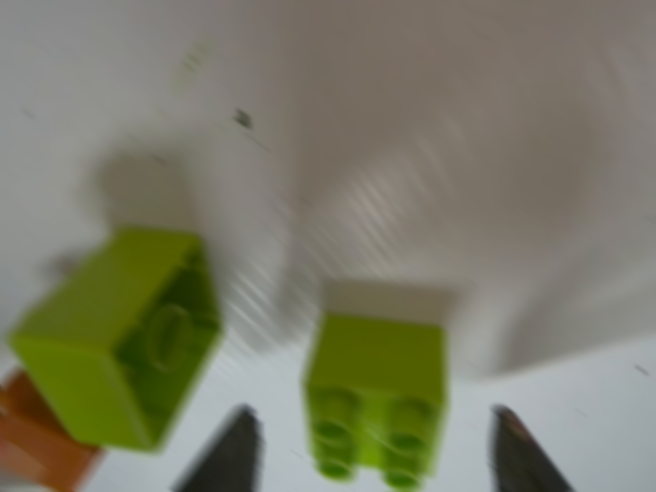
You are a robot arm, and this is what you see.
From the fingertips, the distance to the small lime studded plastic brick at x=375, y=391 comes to 2 cm.
